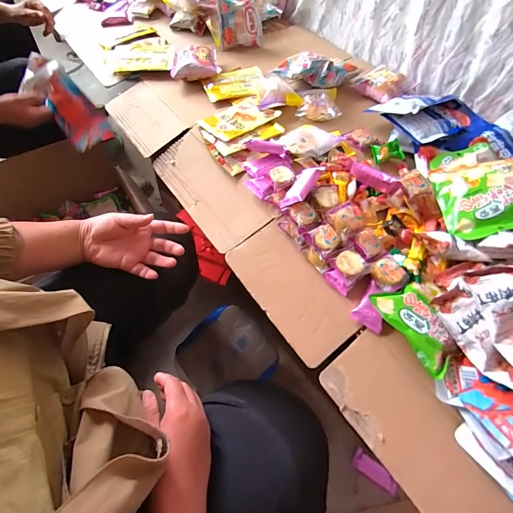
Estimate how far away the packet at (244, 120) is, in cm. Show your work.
Edge pixels: (215, 137), (279, 110)
Physical size: about 14.9 cm
Size in the image = sqrt((279 - 215)^2 + (137 - 110)^2) = 69 px
Focal length: about 320 px
Distance from the camera = focal length * physical size / size in the image = 320 * 14.9 / 69 = 69.1 cm
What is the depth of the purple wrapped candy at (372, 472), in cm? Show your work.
Edge pixels: (354, 455), (398, 491)
Physical size: about 13.3 cm
Size in the image = sqrt((398 - 354)^2 + (491 - 455)^2) = 57 px
Distance from the camera = focal length * physical size / size in the image = 320 * 13.3 / 57 = 74.7 cm
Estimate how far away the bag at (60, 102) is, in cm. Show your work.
Edge pixels: (29, 56), (112, 139)
Physical size: about 28.1 cm
Size in the image = sqrt((112 - 29)^2 + (139 - 56)^2) = 117 px
Distance from the camera = focal length * physical size / size in the image = 320 * 28.1 / 117 = 76.9 cm
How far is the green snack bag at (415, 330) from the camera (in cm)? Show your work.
Edge pixels: (373, 294), (443, 377)
Physical size: about 15.0 cm
Size in the image = sqrt((443 - 373)^2 + (377 - 294)^2) = 109 px
Distance from the camera = focal length * physical size / size in the image = 320 * 15.0 / 109 = 44.0 cm
